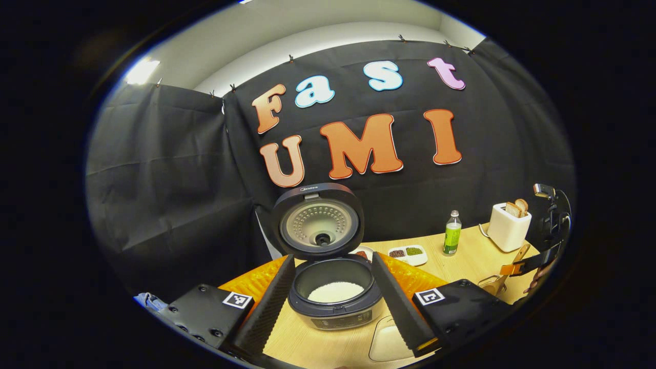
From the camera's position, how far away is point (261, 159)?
1.01m

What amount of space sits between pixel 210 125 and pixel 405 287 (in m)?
1.28

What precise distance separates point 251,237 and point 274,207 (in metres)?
0.86

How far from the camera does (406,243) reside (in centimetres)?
67.9

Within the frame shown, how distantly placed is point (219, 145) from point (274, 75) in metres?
0.67

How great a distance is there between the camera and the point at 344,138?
2.425ft

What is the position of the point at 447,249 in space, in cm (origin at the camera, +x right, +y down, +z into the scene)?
(46.9, 27.9, 47.2)

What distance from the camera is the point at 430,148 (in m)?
0.62

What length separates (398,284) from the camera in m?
0.08

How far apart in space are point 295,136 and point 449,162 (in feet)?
2.61

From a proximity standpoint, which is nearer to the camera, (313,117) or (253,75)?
(313,117)

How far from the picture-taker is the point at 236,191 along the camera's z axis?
976 mm

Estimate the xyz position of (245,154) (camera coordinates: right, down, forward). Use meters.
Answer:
(-0.573, -0.258, 1.019)

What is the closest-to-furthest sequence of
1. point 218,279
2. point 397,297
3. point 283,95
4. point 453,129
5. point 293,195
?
point 397,297, point 293,195, point 453,129, point 218,279, point 283,95

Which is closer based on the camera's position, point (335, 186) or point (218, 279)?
point (335, 186)

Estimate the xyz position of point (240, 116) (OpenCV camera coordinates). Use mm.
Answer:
(-651, -600, 989)

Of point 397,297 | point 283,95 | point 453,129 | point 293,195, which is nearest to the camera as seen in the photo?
point 397,297

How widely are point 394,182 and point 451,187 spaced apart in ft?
0.95

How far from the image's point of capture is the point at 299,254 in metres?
0.43

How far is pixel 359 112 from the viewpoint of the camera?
69.6 centimetres

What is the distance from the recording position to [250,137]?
3.297 feet

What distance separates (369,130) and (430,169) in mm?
349

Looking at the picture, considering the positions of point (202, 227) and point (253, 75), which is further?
point (253, 75)
